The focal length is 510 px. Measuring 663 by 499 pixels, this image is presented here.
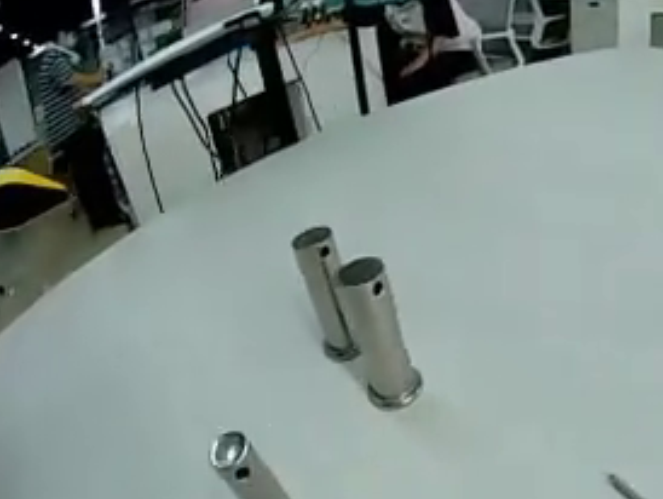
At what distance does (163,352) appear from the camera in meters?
0.318

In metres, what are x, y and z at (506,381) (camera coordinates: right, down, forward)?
(0.075, 0.057, 0.207)

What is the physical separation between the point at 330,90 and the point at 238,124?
0.647 m

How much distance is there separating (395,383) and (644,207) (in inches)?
8.83

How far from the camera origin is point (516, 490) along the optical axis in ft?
0.524

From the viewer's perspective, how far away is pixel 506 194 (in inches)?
14.30

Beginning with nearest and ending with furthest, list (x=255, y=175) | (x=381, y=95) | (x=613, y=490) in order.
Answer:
1. (x=613, y=490)
2. (x=255, y=175)
3. (x=381, y=95)

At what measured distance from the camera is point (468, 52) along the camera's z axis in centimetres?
228.5

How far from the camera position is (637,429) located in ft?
0.530

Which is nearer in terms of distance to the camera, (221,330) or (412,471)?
(412,471)

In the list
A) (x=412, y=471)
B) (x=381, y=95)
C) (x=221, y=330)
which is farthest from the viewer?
(x=381, y=95)

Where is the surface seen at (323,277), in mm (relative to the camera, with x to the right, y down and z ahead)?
(-4, 12, 234)

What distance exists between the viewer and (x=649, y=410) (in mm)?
167

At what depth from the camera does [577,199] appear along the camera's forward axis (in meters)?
0.333

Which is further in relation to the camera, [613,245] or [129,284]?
[129,284]

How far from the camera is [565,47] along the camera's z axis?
3.113 meters

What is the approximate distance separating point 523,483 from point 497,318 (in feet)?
0.327

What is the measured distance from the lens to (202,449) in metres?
0.232

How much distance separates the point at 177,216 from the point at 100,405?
273 mm

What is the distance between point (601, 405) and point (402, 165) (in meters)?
0.321

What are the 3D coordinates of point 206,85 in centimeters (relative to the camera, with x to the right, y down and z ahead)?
(-54.6, -66.1, 198.5)

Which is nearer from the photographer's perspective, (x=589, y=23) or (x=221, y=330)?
(x=221, y=330)

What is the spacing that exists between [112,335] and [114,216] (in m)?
3.261
